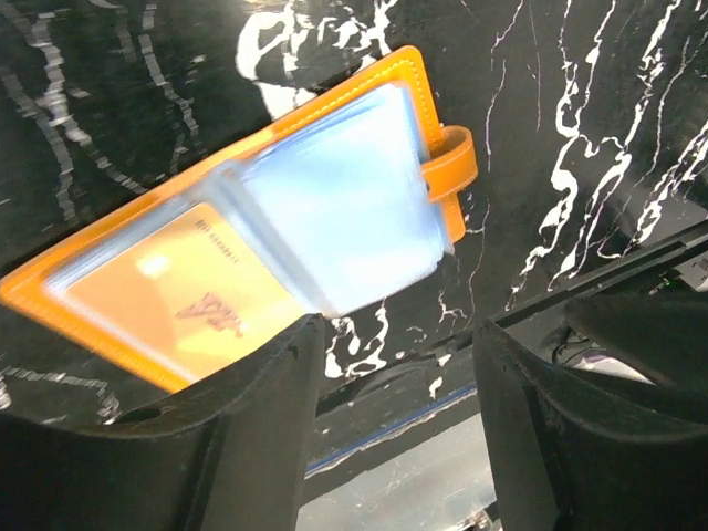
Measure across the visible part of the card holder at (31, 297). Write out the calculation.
Physical size ≈ 16.9 cm
Edges: (83, 346), (469, 131)
Size in the image = √((469 − 83)² + (346 − 131)²) = 442 px
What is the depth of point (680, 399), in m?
0.137
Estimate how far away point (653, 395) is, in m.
0.140
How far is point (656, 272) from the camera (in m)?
0.421
